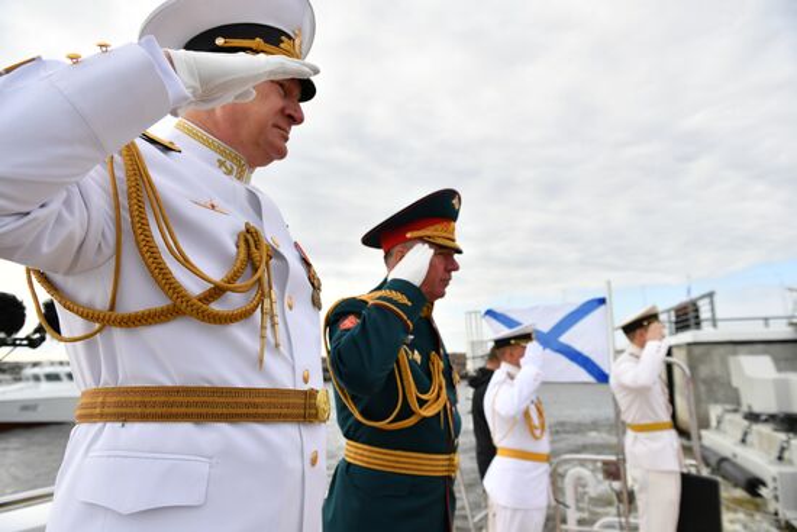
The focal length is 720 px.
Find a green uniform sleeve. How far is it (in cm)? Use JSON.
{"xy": [371, 334], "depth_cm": 168.4}
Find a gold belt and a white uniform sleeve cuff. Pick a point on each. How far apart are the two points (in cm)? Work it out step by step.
Gold belt: at (200, 403), depth ≈ 106.4 cm
White uniform sleeve cuff: at (165, 73), depth ≈ 90.9 cm
Gap in the image plane ≈ 44.7 cm
Depth gap = 106.4 - 90.9 = 15.5 cm
Distance = sqrt(gap in the image plane^2 + depth gap^2) = sqrt(44.7^2 + 15.5^2) = 47.3 cm
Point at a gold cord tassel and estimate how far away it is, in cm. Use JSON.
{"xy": [161, 270], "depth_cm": 104.5}
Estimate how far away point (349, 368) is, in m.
1.69
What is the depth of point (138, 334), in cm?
106.1
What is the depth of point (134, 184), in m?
1.04
